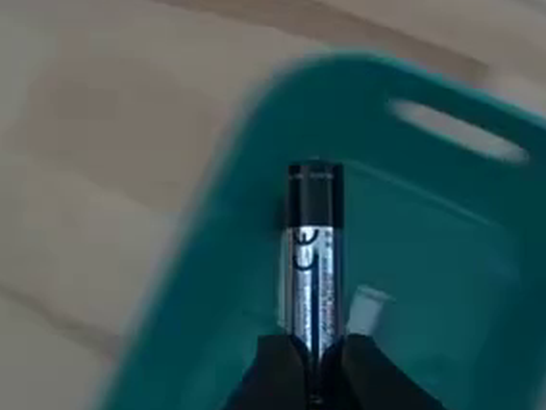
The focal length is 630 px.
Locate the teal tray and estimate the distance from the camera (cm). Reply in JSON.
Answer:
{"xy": [531, 210], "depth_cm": 18.4}

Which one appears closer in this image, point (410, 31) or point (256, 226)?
point (256, 226)

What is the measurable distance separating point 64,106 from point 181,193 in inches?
2.17

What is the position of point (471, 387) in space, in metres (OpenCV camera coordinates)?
(0.062, 0.057, 0.193)

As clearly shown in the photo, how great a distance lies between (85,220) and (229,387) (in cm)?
7.7

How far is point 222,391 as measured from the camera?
202mm

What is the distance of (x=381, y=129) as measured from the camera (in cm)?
19.1

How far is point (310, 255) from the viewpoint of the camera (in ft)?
0.341

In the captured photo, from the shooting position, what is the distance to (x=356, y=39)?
22.6 cm

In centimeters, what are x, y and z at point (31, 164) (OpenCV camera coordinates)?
(-8.7, -1.4, 22.5)

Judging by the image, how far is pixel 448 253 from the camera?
0.675 ft

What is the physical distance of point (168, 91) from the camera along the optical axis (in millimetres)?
227

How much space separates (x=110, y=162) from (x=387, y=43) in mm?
106

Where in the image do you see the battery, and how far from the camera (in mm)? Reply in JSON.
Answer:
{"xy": [308, 337], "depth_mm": 99}

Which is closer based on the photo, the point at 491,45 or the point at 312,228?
the point at 312,228

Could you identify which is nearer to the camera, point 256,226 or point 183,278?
point 183,278

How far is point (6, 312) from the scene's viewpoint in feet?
0.704

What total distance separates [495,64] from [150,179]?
4.91 inches

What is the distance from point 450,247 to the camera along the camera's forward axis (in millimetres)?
206
